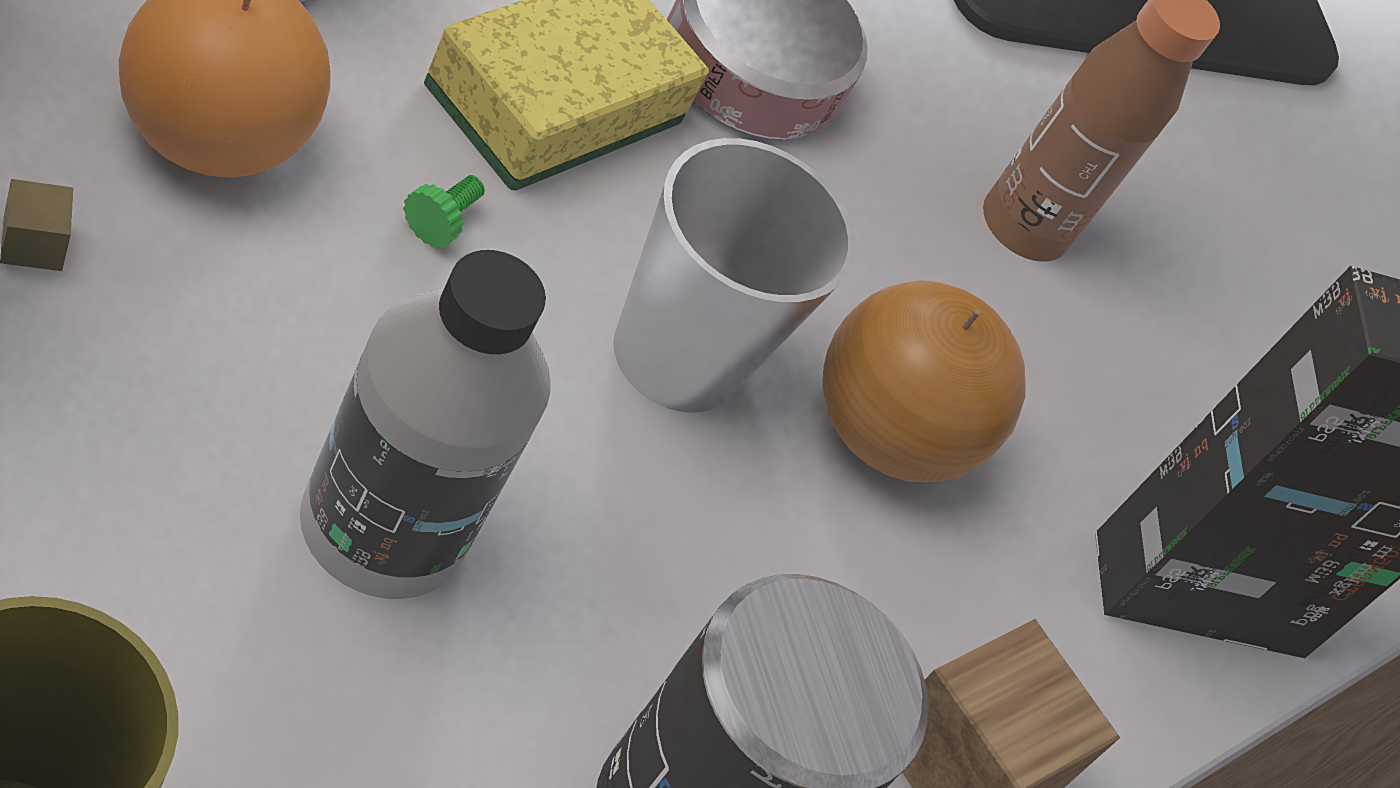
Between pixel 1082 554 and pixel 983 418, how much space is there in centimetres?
9.3

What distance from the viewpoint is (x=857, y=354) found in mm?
836

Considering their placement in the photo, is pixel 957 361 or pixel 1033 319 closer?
pixel 957 361

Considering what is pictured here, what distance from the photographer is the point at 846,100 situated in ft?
3.253

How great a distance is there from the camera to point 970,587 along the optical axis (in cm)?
85.9

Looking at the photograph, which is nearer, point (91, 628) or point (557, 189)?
point (91, 628)

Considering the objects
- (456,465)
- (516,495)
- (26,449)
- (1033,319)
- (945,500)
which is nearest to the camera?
(456,465)

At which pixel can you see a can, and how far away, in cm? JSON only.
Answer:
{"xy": [773, 61], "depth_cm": 93.6}

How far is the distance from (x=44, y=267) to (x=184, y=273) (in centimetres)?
4.9

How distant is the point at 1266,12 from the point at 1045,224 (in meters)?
0.250

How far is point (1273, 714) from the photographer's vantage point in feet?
2.881

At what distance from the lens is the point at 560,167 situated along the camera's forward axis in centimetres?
89.9

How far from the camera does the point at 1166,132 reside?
1061 mm

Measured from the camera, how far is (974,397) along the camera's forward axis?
82.7 centimetres

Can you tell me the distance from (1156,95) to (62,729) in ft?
1.627

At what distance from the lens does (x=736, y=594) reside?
0.683m

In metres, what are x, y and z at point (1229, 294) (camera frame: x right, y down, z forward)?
(0.239, -0.045, 1.011)

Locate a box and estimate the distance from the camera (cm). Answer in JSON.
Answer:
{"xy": [1276, 490], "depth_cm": 80.4}

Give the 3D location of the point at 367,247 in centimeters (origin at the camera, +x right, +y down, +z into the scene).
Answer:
(-12.6, -5.5, 84.7)
